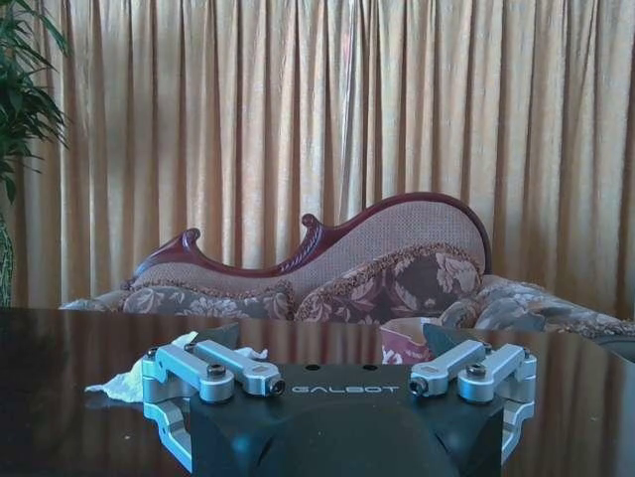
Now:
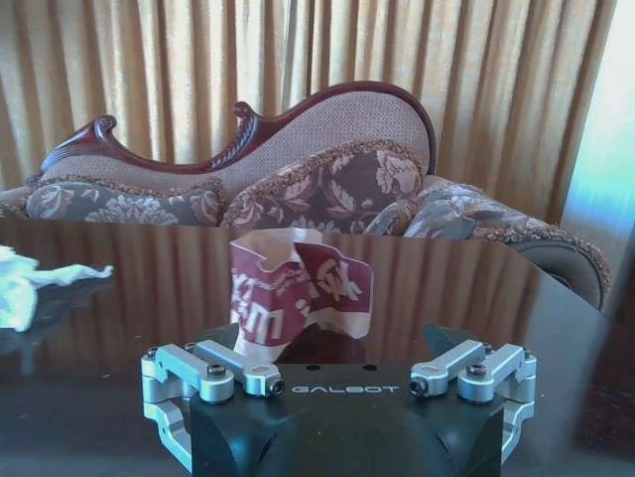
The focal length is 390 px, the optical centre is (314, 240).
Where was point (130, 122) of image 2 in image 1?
[207, 233]
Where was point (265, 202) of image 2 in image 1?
[333, 302]
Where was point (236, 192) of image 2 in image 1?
[305, 294]
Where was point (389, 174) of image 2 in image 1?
[449, 275]
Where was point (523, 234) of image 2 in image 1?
[595, 329]
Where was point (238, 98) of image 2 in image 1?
[301, 211]
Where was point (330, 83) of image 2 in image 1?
[384, 195]
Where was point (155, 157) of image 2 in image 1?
[226, 263]
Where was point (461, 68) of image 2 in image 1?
[505, 175]
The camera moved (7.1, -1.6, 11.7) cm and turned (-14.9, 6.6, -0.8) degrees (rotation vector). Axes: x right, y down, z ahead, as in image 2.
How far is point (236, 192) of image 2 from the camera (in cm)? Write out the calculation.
In image 1: (305, 294)
Lens distortion: small
With the camera's turn undone = (305, 294) rotated by (14.9, -6.6, 0.8) degrees = (259, 191)
Shift in x = 259 − 236 = 23 px
Pixels from centre = 259 − 314 = -55 px
Depth = (focal length × move right − pixels from centre × move ahead) / shift = (390 × 7.1 − (-55) × 11.7) / 23 = (2769 − (-643.5)) / 23 = 3412.5 / 23 = 148.4 cm
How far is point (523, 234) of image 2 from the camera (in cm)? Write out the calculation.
In image 1: (595, 329)
Lens distortion: small
With the camera's turn undone = (595, 329) rotated by (14.9, -6.6, 0.8) degrees = (526, 227)
Shift in y = 227 − 234 = -7 px, too small to triangulate
Depth by eye ≈ 84.3 cm
